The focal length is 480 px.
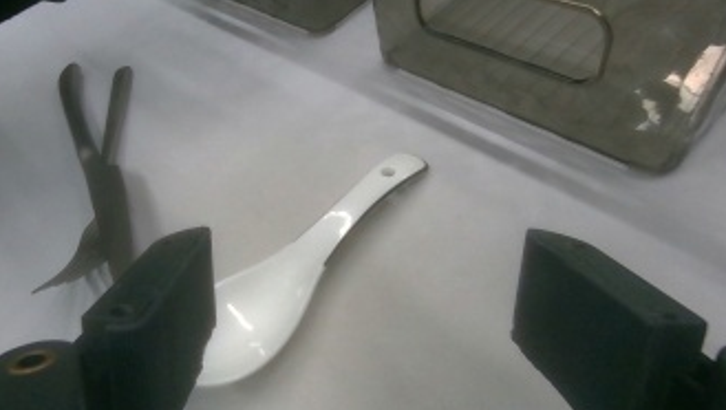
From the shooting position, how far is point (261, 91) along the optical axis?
272 millimetres

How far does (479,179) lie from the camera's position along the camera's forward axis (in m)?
0.209

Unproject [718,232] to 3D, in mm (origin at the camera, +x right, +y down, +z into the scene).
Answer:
(124, 10, 178)

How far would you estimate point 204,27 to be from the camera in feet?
1.076

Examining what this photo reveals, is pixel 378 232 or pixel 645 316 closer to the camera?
pixel 645 316

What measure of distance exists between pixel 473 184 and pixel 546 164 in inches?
1.22

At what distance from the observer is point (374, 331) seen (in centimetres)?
17.4

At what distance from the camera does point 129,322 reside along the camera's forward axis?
0.062 meters

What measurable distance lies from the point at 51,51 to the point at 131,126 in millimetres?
140

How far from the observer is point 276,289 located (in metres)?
0.178

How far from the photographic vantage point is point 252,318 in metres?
0.173

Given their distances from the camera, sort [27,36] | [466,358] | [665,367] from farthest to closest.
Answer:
[27,36], [466,358], [665,367]

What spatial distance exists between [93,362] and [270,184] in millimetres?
169

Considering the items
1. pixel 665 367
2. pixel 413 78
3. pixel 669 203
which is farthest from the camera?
pixel 413 78

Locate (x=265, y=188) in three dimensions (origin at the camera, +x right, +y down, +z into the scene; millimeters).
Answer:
(-46, -8, 226)

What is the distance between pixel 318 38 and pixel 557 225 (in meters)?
0.182

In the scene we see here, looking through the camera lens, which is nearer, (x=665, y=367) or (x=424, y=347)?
(x=665, y=367)

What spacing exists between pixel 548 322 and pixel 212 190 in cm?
17.8

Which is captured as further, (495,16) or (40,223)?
(495,16)

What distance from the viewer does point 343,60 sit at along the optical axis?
0.278 meters

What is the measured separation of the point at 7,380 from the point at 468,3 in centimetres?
28.6

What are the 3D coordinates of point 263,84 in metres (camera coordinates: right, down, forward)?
(-0.058, -0.069, 0.276)

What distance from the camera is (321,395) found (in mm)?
162
